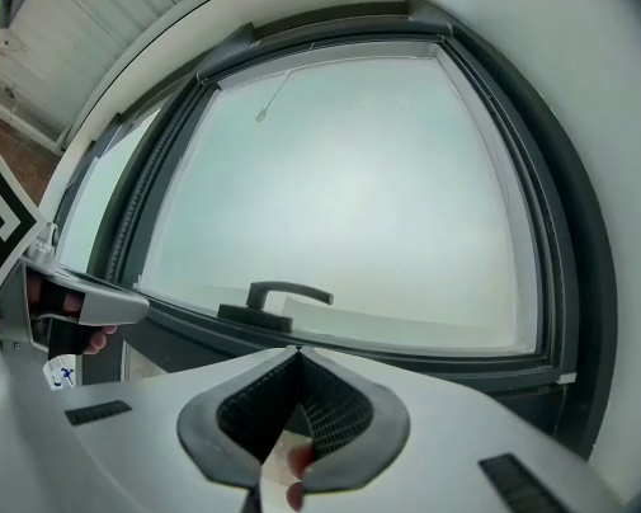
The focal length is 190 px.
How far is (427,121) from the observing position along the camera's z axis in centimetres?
32.0

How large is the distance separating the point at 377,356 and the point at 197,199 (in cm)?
46.7

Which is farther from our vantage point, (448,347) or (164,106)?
(164,106)

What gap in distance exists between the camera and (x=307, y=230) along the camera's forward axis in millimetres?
302

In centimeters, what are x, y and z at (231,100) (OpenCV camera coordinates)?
(-28.8, -53.1, 49.6)

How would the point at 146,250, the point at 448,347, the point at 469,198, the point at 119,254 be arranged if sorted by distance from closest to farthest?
the point at 448,347, the point at 469,198, the point at 119,254, the point at 146,250

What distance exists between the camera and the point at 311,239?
296 mm

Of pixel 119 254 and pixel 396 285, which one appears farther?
pixel 119 254

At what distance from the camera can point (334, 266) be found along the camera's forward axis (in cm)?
27.8

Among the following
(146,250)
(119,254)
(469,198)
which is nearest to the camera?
(469,198)

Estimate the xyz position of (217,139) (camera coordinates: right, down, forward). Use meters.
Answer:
(-0.282, -0.333, 0.439)

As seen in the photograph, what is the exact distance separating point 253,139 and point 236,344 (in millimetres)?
445

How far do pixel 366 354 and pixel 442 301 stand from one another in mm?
128

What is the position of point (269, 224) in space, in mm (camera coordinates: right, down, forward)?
(-88, -56, 321)

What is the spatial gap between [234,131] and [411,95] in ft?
1.501

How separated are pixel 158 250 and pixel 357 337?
1.577 ft

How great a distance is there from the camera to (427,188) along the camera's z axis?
0.283 m

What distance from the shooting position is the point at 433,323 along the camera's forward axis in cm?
23.1

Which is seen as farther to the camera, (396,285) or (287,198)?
(287,198)

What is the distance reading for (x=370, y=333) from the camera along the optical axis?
24.3 centimetres

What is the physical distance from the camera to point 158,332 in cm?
23.5

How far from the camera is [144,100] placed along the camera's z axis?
946mm

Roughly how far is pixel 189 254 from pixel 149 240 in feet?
0.587
